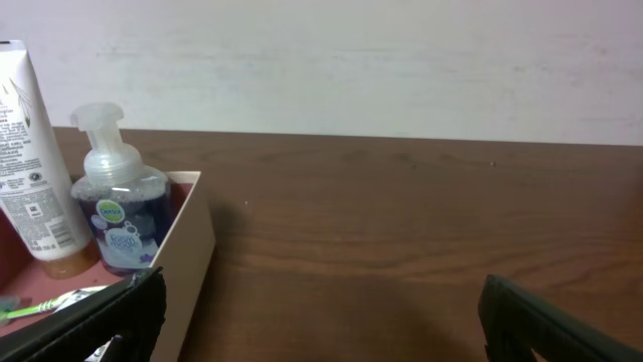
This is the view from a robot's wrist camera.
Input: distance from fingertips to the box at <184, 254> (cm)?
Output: 19.9
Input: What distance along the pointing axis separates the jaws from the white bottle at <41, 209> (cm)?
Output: 16.5
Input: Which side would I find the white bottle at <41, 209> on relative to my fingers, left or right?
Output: left
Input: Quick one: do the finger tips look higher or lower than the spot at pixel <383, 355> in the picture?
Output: higher
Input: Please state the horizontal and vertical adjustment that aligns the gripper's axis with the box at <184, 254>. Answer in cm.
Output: left: 10.8 / down: 9.2
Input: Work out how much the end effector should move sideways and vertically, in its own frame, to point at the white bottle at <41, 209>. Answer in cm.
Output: left: 23.6 / down: 6.6
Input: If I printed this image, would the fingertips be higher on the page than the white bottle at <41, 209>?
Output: no
